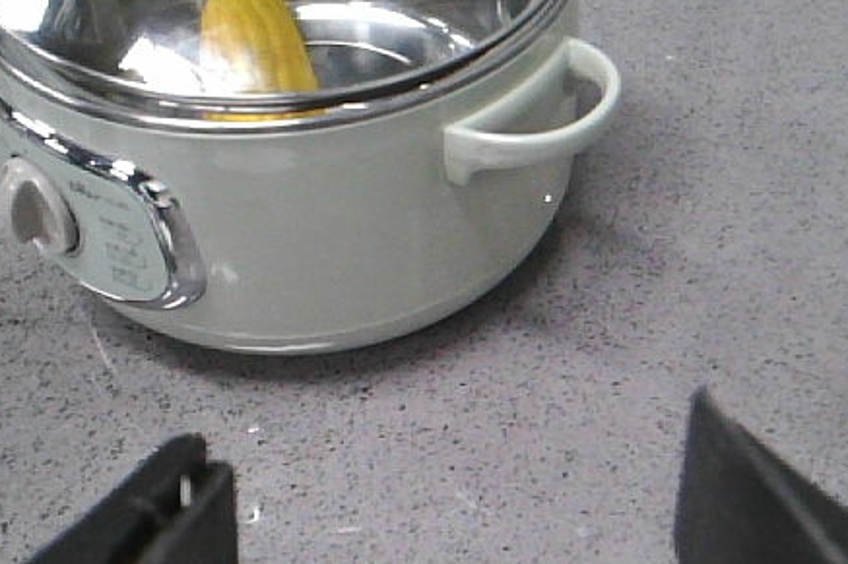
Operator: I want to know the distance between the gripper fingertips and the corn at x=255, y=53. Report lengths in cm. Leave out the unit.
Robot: 31.6
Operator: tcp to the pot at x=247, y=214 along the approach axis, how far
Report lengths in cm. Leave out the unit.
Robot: 20.6
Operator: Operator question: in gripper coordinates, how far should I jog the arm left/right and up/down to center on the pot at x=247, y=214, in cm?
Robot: left 6.7 / down 3.6
